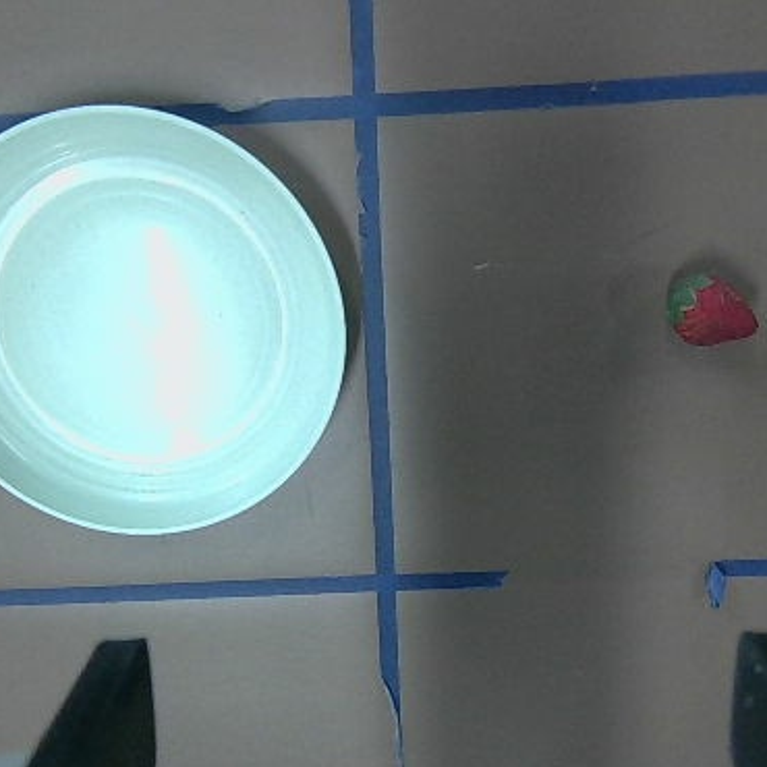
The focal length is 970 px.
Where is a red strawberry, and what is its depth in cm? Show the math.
Location: (707, 311)
Edge pixels: (668, 309), (751, 309)
Size in the image = 751 - 668 = 83 px
True size ~ 3.5 cm
Depth = focal length * true size / size in the image = 970 * 3.5 / 83 = 40.9 cm
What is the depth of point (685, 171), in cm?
43.2
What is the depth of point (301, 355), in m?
0.452
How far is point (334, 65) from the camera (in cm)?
41.9
